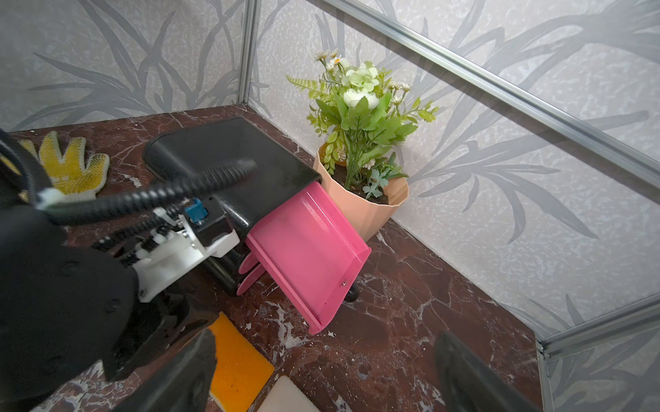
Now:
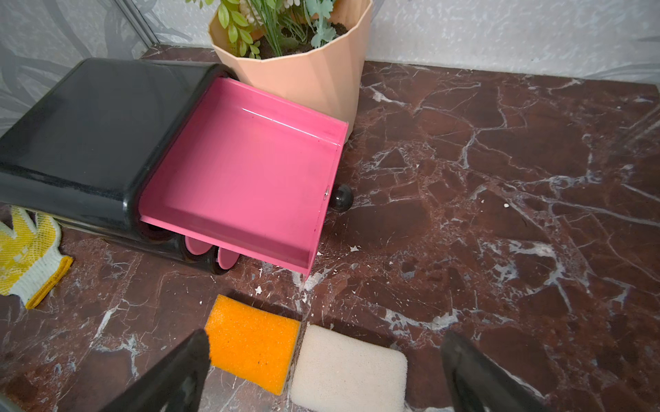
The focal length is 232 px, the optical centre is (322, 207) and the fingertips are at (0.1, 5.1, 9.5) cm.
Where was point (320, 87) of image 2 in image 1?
[363, 221]
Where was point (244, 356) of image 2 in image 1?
[221, 374]
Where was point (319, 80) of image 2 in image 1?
[365, 218]
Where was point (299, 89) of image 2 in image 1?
[351, 213]
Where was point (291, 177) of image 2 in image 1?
[326, 261]
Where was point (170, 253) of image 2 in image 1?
[226, 261]
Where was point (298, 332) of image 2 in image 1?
[268, 379]
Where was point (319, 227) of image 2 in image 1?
[333, 304]
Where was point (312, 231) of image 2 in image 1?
[323, 303]
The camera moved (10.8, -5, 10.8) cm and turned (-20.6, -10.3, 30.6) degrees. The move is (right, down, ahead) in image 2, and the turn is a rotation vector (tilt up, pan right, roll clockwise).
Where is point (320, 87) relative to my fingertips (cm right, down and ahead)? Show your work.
In image 1: (363, 221)
Lens distortion: small
With the camera's turn undone = (363, 221) rotated by (20.6, 10.3, -30.6) degrees = (388, 100)
Shift in x = 388 − 320 = 68 px
Pixels from centre = 388 − 322 = 66 px
Depth = (focal length × move right − pixels from centre × move ahead) / shift = (232 × 10.8 − 66 × 10.8) / 68 = (2505.6 − 712.8) / 68 = 1792.8 / 68 = 26.4 cm
Right of the camera ≈ -0.2 cm
Down from the camera ≈ -12.9 cm
From the fingertips = (right, down, depth) − fingertips = (-0.2, -12.9, 26.4) − (0.1, 5.1, 9.5) = (-0.3, -18.0, 16.9) cm
If I closed now, would that point be between the fingertips? no
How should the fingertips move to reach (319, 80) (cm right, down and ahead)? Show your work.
In image 1: (365, 218)
Lens distortion: small
With the camera's turn undone = (365, 218) rotated by (20.6, 10.3, -30.6) degrees = (389, 95)
Shift in x = 389 − 319 = 70 px
Pixels from centre = 389 − 322 = 67 px
Depth = (focal length × move right − pixels from centre × move ahead) / shift = (232 × 10.8 − 67 × 10.8) / 70 = (2505.6 − 723.6) / 70 = 1782 / 70 = 25.5 cm
Right of the camera ≈ -0.3 cm
Down from the camera ≈ -13.0 cm
From the fingertips = (right, down, depth) − fingertips = (-0.3, -13.0, 25.5) − (0.1, 5.1, 9.5) = (-0.4, -18.1, 16.0) cm
If I closed now, would that point be between the fingertips? no
